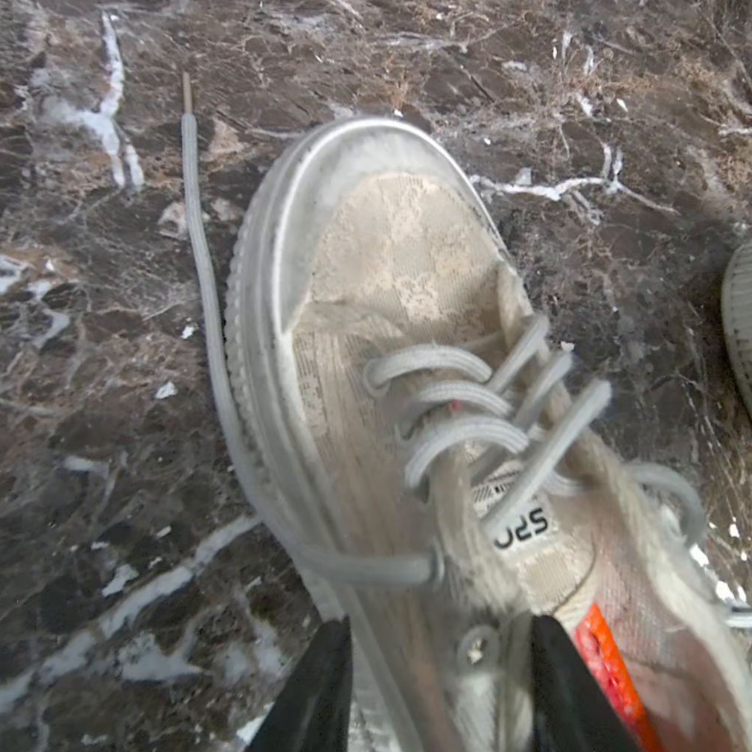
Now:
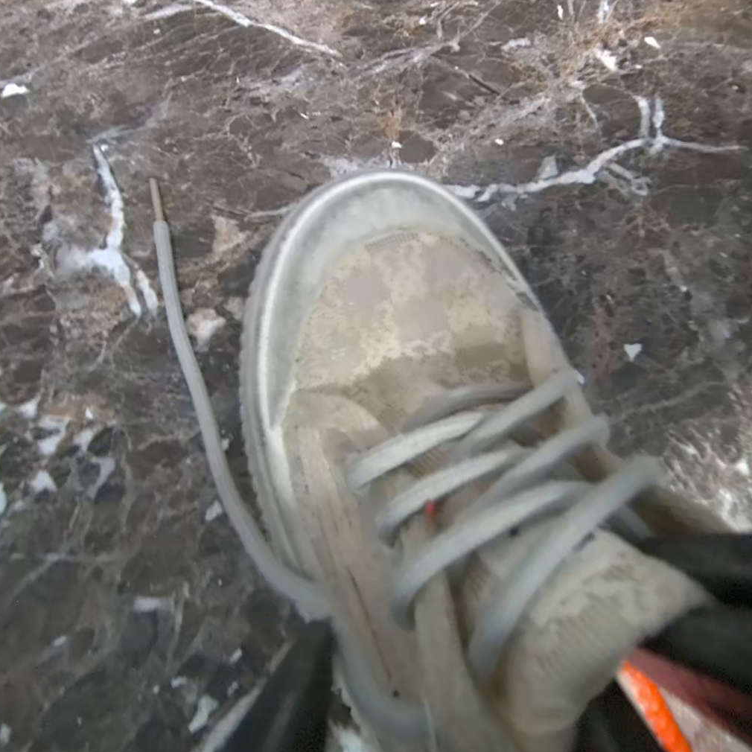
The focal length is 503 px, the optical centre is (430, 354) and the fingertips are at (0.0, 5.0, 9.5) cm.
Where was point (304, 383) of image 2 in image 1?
[321, 296]
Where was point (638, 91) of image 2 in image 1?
[605, 140]
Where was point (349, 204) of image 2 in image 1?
[363, 141]
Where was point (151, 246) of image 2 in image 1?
[146, 126]
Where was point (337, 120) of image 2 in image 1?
[348, 73]
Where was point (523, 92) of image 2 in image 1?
[513, 107]
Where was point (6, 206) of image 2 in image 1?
out of view
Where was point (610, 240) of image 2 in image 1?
[563, 252]
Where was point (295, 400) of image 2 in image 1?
[312, 309]
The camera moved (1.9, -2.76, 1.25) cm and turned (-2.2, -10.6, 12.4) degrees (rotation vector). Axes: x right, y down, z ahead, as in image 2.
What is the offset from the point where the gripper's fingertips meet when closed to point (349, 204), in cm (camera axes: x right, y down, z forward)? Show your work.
Match in image 1: (363, 141)
Lens distortion: small
Without the rotation = (363, 141) rotated by (2.2, 10.6, -12.4) degrees = (409, 131)
Parallax in y = 131 − 204 = -73 px
Pixels from centre = 131 − 354 = -223 px
Depth = (focal length × move down − pixels from centre × move ahead) ÷ parallax = (503 × (-2.76) − (-223) × 1.25) ÷ (-73) = (-1388.28 − (-278.75)) ÷ (-73) = -1109.53 ÷ (-73) = 15.2 cm
Right of the camera ≈ -2.4 cm
Down from the camera ≈ -4.2 cm
Offset = (right, down, depth) − fingertips = (-2.4, -4.2, 15.2) − (0.0, 5.0, 9.5) = (-2.4, -9.2, 5.7) cm
Would the fingertips close on that exact spot? no
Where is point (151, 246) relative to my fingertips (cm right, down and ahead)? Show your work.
Match in image 1: (146, 126)
Lens distortion: small, but non-square pixels can throw off triangulation
Depth by eye ≈ 18.5 cm
Right of the camera ≈ -10.3 cm
Down from the camera ≈ -3.7 cm
Offset = (right, down, depth) − fingertips = (-10.3, -3.7, 18.5) − (0.0, 5.0, 9.5) = (-10.3, -8.7, 9.0) cm
Would the fingertips close on that exact spot? no
